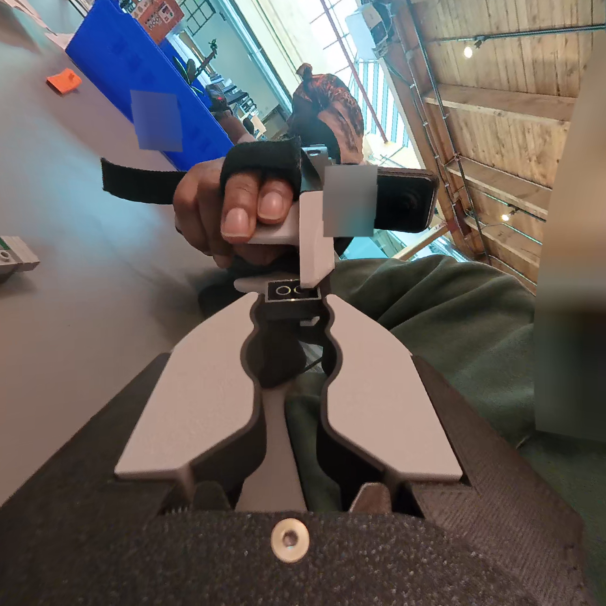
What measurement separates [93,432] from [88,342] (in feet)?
0.42

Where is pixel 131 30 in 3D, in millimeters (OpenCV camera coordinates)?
(-234, -371, 460)

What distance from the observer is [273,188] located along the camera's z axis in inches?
6.59

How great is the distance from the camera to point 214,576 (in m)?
0.04

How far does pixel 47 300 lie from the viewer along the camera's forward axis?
0.551 feet

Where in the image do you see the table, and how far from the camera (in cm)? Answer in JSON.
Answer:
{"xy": [40, 188], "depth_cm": 22.3}

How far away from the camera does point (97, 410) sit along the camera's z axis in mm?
151

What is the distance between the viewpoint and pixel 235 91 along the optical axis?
12.049 ft

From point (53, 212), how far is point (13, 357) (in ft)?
0.41

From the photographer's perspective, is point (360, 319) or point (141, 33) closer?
point (360, 319)

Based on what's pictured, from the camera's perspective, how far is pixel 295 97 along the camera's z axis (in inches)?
37.38

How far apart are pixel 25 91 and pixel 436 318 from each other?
18.32 inches

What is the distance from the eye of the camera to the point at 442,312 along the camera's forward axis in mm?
377

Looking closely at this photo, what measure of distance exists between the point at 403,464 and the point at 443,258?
427mm

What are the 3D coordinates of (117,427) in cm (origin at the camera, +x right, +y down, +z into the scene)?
(-4.1, 2.8, 6.8)

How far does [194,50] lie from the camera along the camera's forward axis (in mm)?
4983

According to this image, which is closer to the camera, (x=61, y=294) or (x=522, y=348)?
(x=61, y=294)

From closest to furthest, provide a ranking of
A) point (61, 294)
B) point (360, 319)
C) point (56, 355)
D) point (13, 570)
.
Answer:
point (13, 570) → point (360, 319) → point (56, 355) → point (61, 294)
